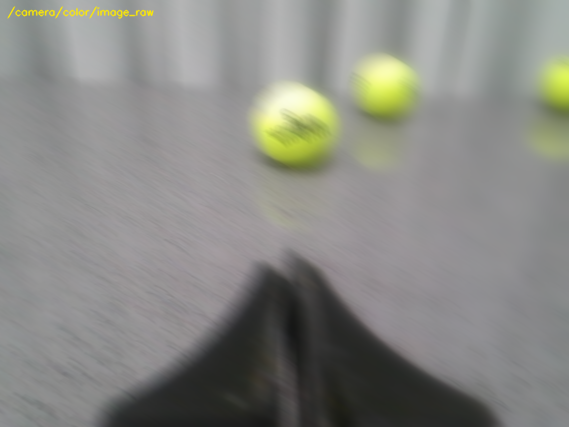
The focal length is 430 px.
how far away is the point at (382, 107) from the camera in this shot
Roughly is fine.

488 millimeters

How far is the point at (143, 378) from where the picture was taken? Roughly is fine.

180 millimeters

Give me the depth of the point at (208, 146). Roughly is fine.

424 millimeters

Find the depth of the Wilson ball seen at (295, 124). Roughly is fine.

341 millimeters

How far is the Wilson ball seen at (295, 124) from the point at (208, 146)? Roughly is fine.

118 millimeters

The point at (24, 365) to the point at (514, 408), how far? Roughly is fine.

199 millimeters

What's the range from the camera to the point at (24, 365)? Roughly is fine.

185 millimeters

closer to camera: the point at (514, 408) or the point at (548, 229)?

the point at (514, 408)

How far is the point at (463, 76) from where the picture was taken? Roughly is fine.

613 millimeters

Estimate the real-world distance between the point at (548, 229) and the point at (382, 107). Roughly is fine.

242 millimeters

